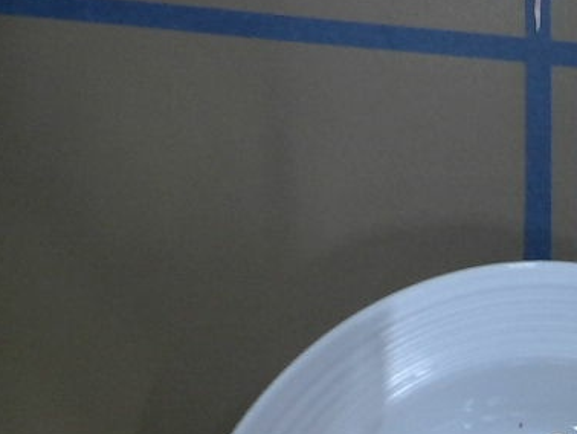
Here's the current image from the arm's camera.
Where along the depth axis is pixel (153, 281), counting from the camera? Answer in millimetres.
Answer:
Roughly 256 millimetres from the viewpoint.
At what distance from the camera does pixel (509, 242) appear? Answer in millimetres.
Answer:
Approximately 268 millimetres.
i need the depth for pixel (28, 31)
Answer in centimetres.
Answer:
Around 26.4 centimetres.
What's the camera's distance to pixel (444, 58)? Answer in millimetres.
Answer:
276 millimetres or so.
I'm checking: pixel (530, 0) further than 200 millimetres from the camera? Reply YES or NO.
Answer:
YES
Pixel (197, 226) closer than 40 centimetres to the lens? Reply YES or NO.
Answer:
YES
